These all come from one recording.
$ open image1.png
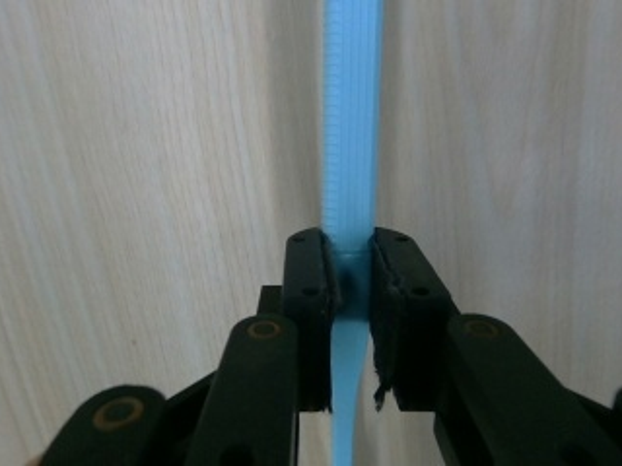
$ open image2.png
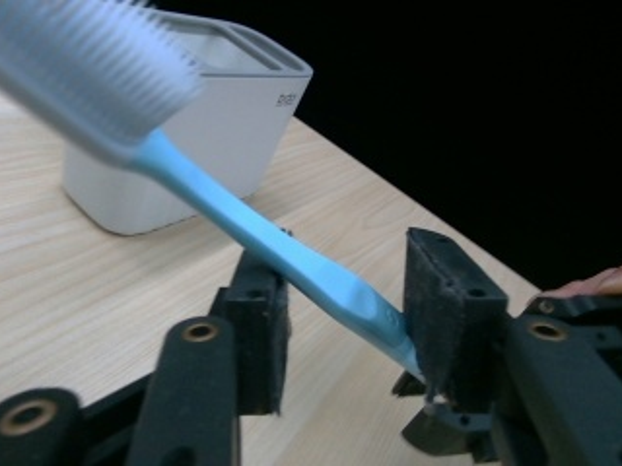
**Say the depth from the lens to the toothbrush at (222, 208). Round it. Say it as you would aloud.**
three inches

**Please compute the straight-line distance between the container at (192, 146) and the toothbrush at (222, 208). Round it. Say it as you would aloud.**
seven inches

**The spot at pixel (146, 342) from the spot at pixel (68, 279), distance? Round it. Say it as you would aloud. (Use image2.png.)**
two inches

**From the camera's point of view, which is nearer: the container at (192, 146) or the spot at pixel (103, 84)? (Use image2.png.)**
the spot at pixel (103, 84)

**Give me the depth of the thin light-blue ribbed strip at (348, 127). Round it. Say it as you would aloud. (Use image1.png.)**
three inches

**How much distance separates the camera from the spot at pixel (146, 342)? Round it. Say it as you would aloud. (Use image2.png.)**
eight inches

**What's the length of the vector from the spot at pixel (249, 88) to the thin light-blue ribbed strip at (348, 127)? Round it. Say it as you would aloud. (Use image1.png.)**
two inches

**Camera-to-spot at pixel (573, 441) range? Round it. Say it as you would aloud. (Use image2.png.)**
two inches

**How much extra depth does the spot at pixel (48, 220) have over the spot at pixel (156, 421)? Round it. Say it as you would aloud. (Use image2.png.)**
eight inches

